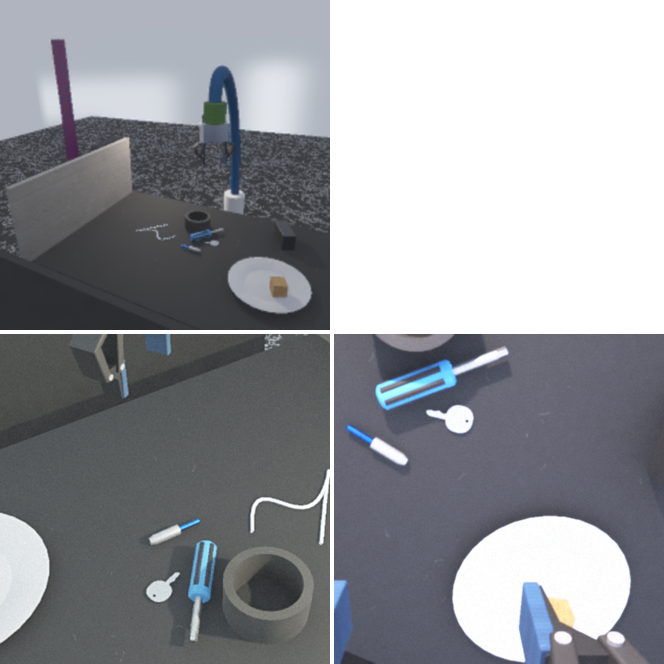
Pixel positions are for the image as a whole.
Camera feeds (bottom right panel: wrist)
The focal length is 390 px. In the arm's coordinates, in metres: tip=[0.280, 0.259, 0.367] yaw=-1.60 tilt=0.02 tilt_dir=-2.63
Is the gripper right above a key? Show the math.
Key: at (455, 417)
Where the gripper would land: (448, 421)
Offset right in the image ≈ 0.008 m
Offset up in the image ≈ 0.004 m
Image right, in the arm's axes = (cos(yaw), sin(yaw)) = (cos(-1.60), sin(-1.60)) = (-0.029, -1.000)
Image up, in the arm's axes = (-sin(yaw), cos(yaw)) = (1.000, -0.029)
Move = offset right × image right + offset up × image up = 0.008 × (-0.029, -1.000) + 0.004 × (1.000, -0.029) = (0.004, -0.008) m
Target = tip + move = (0.280, 0.259) + (0.004, -0.008) = (0.284, 0.251) m
Distance to move = √(0.004² + (-0.008)²) = 0.009 m
Lined up (within 0.02 m)? 0.009 < 0.02, so yes
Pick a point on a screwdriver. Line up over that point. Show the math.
Screwdriver: at (428, 380)
Where the gripper would land: (448, 421)
Offset right in the image ≈ -0.017 m
Offset up in the image ≈ 0.045 m
Image right, in the arm's axes = (cos(yaw), sin(yaw)) = (cos(-1.60), sin(-1.60)) = (-0.029, -1.000)
Image up, in the arm's axes = (-sin(yaw), cos(yaw)) = (1.000, -0.029)
Move = offset right × image right + offset up × image up = -0.017 × (-0.029, -1.000) + 0.045 × (1.000, -0.029) = (0.045, 0.016) m
Target = tip + move = (0.280, 0.259) + (0.045, 0.016) = (0.325, 0.275) m
Distance to move = √(0.045² + 0.016²) = 0.048 m
Already lined up (within 0.02 m)? 0.048 ≥ 0.02, so no
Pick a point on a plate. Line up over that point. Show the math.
Plate: at (548, 560)
Where the gripper would land: (448, 421)
Offset right in the image ≈ 0.127 m
Offset up in the image ≈ -0.171 m
Image right, in the arm's axes = (cos(yaw), sin(yaw)) = (cos(-1.60), sin(-1.60)) = (-0.029, -1.000)
Image up, in the arm's axes = (-sin(yaw), cos(yaw)) = (1.000, -0.029)
Move = offset right × image right + offset up × image up = 0.127 × (-0.029, -1.000) + (-0.171) × (1.000, -0.029) = (-0.175, -0.122) m
Target = tip + move = (0.280, 0.259) + (-0.175, -0.122) = (0.105, 0.137) m
Distance to move = √((-0.175)² + (-0.122)²) = 0.213 m
Already lined up (within 0.02 m)? 0.213 ≥ 0.02, so no
